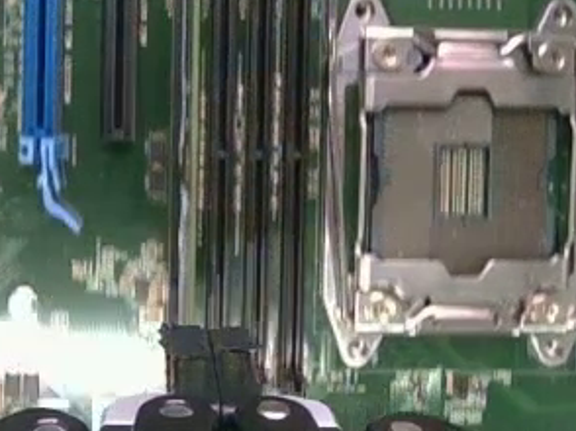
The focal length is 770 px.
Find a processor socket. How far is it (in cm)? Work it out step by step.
Pixel: (463, 234)
Edges: (470, 30), (470, 334)
Span in the image = 334 - 30 = 304 px
Actual span ≈ 8.4 cm
Depth = focal length × actual span / span in the image = 770 × 8.4 / 304 = 21.3 cm
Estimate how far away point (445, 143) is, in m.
0.212
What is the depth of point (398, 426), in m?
0.102
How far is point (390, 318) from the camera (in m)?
0.212
